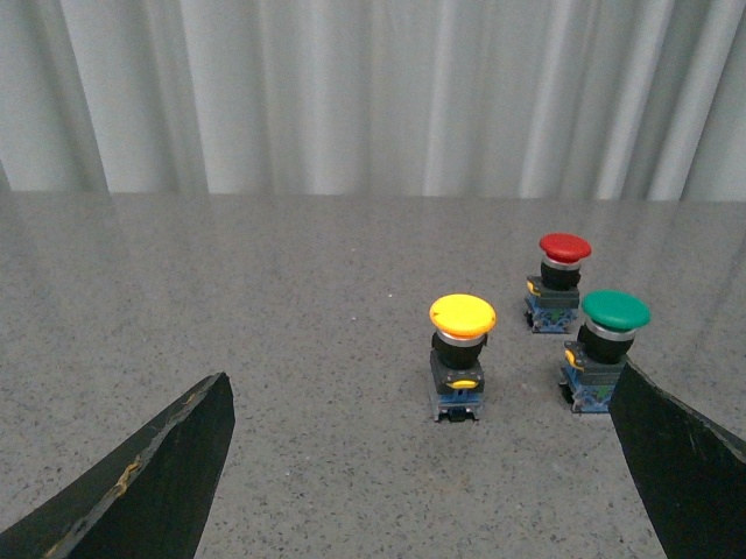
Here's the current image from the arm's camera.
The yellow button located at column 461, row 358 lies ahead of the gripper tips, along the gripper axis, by 14 cm.
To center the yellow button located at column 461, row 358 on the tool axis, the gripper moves 4 cm right and 11 cm down.
